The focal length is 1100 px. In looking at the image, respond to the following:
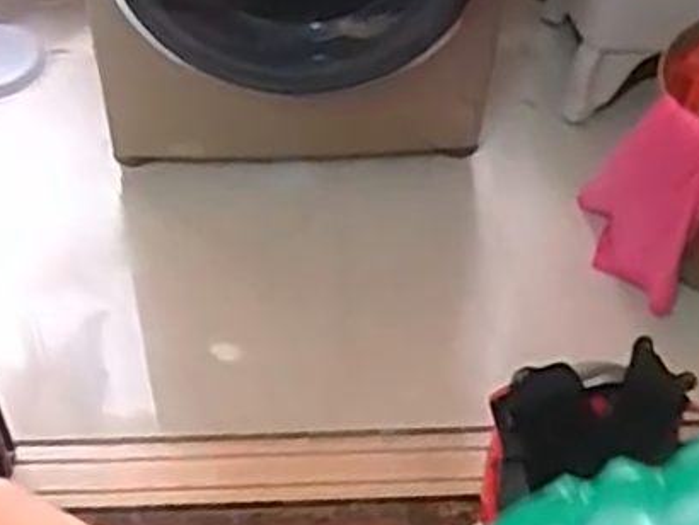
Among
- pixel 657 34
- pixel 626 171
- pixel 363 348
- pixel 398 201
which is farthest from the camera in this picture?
pixel 363 348

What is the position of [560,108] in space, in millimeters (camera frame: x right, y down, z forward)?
(363, -266, 1895)

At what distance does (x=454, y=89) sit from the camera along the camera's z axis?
168.8 cm

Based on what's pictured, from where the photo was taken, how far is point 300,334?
7.296ft

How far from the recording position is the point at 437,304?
7.209 feet

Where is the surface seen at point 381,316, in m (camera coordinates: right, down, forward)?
(0.063, 0.107, 2.207)

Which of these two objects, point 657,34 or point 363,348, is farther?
point 363,348

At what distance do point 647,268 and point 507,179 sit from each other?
444 mm

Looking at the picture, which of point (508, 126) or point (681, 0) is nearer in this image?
point (681, 0)

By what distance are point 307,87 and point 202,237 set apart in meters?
0.471

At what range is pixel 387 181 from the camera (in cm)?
193.1

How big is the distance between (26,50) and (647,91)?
1177 mm

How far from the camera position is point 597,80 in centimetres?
184.9

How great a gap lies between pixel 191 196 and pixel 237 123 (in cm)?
22.7

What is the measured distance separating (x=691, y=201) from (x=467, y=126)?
1.351 ft

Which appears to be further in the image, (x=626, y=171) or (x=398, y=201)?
(x=398, y=201)

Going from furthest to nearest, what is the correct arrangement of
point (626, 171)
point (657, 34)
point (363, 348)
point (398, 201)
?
point (363, 348), point (398, 201), point (657, 34), point (626, 171)

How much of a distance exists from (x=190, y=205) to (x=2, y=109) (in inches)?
16.66

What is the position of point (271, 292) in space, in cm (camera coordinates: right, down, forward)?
(-15.1, 5.8, 214.8)

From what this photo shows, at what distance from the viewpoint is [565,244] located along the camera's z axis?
206.5 centimetres

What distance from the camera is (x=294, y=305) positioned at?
217.6 centimetres

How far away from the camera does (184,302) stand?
2169 mm

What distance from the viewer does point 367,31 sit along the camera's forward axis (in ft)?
5.326
